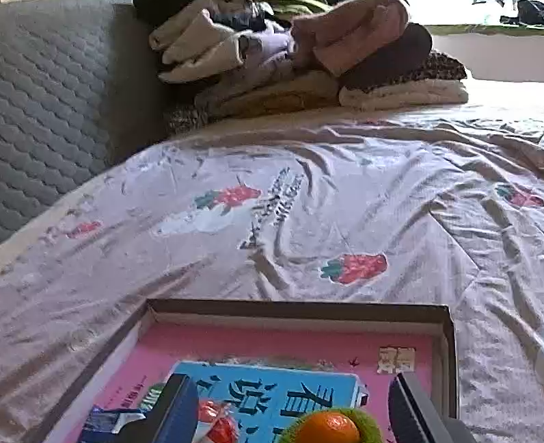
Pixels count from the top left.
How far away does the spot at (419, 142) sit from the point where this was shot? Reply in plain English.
The camera sees the spot at (419, 142) at a depth of 30.5 inches.
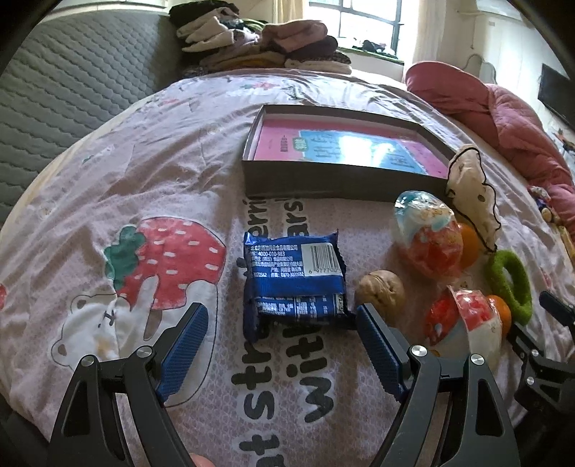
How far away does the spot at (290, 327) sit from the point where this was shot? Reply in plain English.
The camera sees the spot at (290, 327) at a depth of 5.0 inches.
